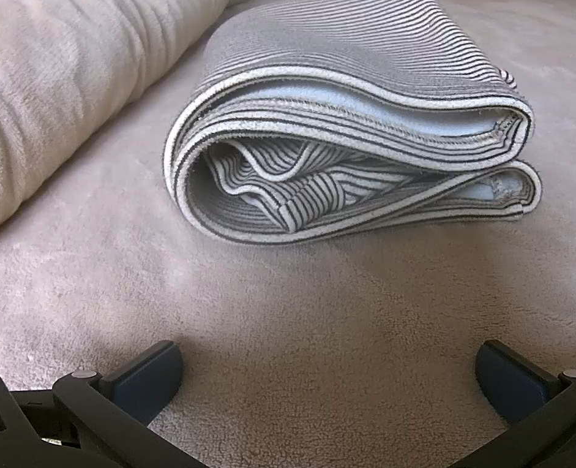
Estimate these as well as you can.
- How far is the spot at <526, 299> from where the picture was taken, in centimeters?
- 15.5 cm
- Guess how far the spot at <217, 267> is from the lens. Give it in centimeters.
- 17.8 cm
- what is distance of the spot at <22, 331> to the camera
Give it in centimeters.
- 15.4 cm
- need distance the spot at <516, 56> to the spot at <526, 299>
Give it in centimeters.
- 31.0 cm
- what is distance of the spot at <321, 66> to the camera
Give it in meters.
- 0.154 m
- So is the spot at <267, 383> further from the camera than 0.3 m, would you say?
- no
